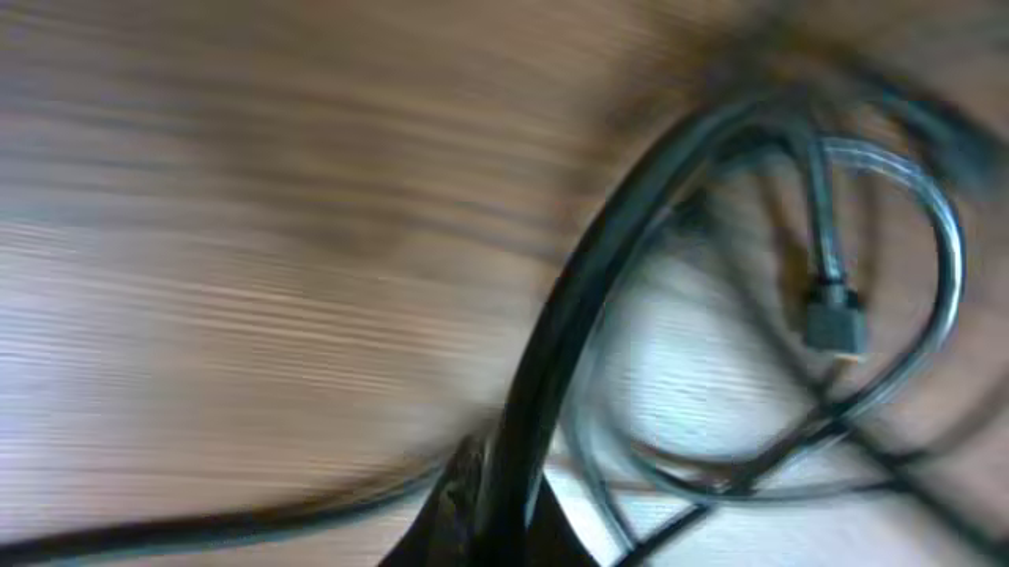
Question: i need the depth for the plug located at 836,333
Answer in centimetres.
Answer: 15.4 centimetres.

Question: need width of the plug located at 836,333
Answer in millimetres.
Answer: 17 millimetres.

